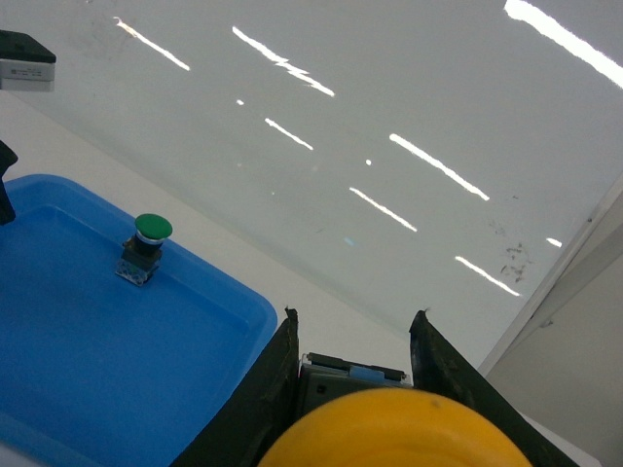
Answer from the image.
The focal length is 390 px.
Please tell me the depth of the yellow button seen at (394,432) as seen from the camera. 2.4 inches
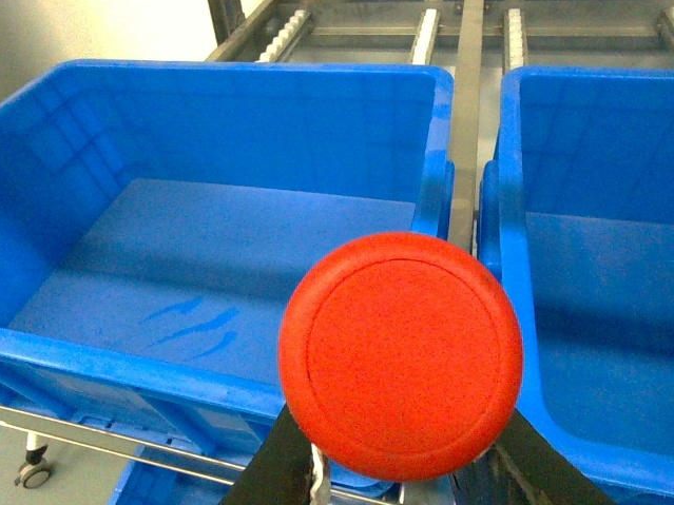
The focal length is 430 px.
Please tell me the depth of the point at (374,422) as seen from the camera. 2.3 inches
